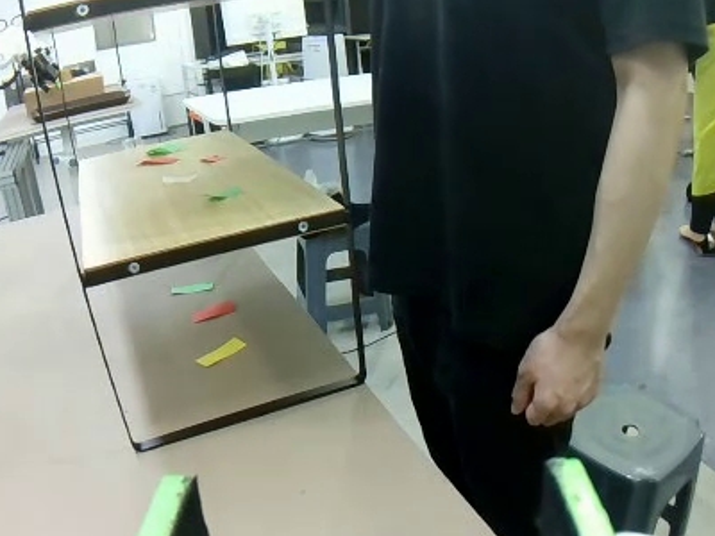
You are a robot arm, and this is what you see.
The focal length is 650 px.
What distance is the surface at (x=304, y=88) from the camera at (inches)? about 91.4 inches
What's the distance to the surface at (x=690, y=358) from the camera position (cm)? about 213.6 centimeters
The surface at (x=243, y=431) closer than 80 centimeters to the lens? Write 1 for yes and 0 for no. 1
